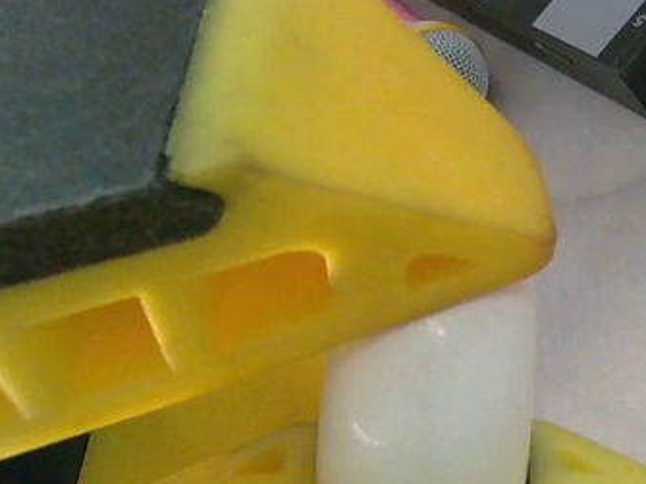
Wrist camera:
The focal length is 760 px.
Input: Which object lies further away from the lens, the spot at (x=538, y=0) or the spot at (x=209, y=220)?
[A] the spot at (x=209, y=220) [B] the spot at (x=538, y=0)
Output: [B]
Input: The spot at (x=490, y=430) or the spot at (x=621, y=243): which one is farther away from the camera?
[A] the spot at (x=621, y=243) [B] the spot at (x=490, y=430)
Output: [A]
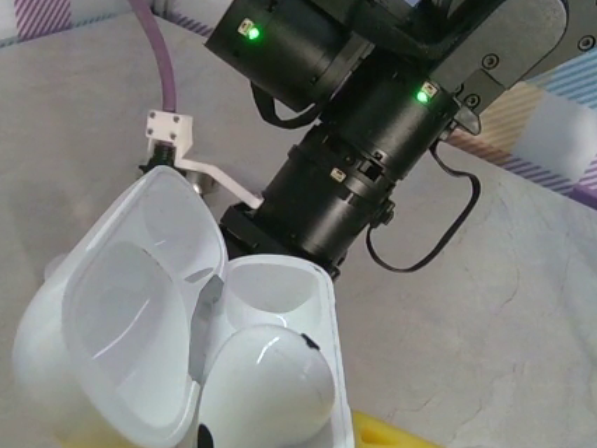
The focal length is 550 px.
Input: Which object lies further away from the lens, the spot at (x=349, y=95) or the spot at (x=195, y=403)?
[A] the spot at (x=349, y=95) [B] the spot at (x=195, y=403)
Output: [A]
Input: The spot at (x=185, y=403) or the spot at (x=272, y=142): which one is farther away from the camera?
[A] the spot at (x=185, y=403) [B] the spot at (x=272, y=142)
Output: [B]
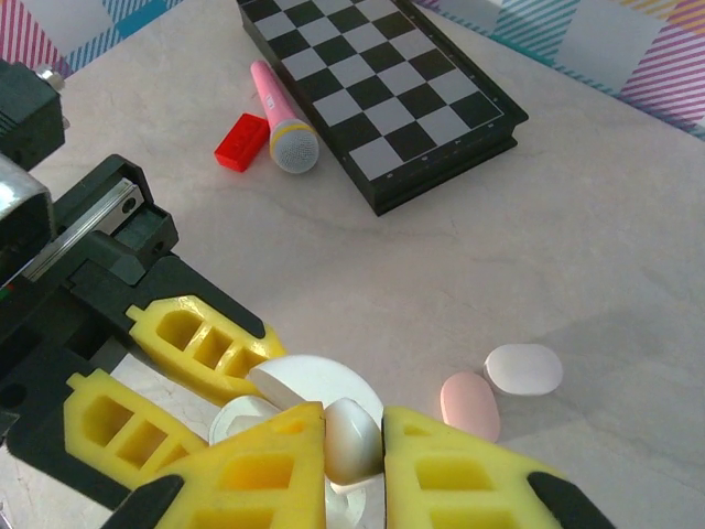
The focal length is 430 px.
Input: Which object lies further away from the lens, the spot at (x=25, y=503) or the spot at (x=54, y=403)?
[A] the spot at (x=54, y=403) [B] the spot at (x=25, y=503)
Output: [B]
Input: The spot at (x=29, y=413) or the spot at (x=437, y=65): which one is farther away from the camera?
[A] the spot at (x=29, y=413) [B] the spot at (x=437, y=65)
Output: [B]
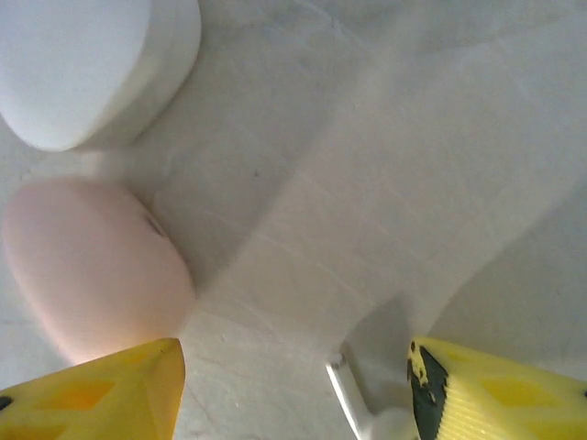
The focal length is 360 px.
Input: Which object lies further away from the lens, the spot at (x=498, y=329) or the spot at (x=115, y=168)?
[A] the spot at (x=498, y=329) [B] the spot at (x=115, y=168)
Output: [B]
